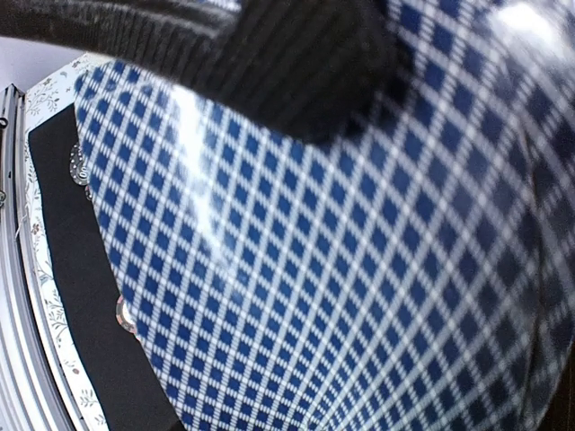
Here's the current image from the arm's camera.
Q1. Estimate depth: the spot at pixel (91,218). Roughly is fine.
A1. About 29cm.

Q2. Estimate depth: the spot at pixel (75,314). Roughly is fine.
A2. About 25cm.

Q3. Estimate depth: the spot at pixel (43,158). Roughly is fine.
A3. About 32cm.

Q4. Estimate depth: the spot at pixel (273,77). Roughly is fine.
A4. About 3cm.

Q5. Estimate depth: the spot at pixel (94,391). Roughly is fine.
A5. About 22cm.

Q6. Estimate depth: the spot at pixel (71,255). Roughly is fine.
A6. About 28cm.

